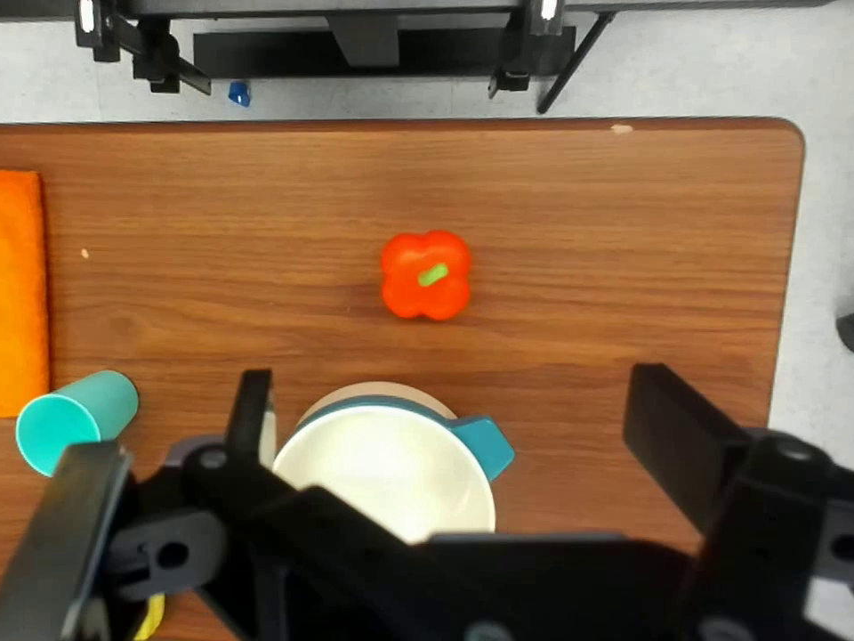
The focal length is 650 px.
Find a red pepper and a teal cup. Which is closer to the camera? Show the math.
Red pepper: at (425, 261), depth ≈ 32.9 cm
Teal cup: at (92, 406), depth ≈ 36.4 cm
Compare the depths: 32.9 < 36.4
Closer: red pepper
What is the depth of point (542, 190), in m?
0.369
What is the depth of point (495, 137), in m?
0.368
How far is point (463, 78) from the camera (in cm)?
109.2
